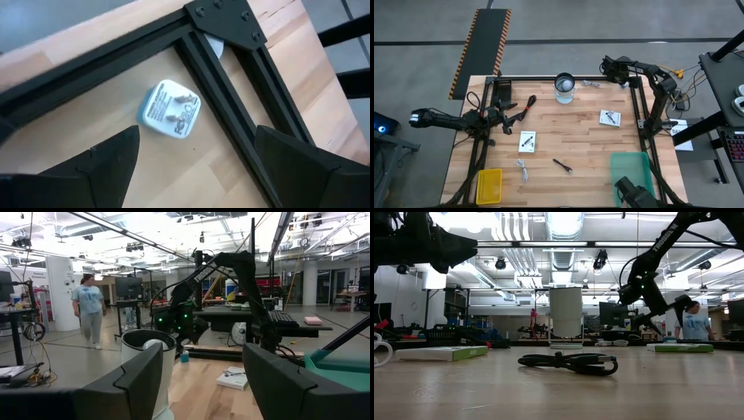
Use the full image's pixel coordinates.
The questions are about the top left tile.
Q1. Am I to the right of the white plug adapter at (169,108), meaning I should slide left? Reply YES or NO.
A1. YES

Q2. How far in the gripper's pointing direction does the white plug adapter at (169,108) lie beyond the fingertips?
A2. Around 0.012 m to go.

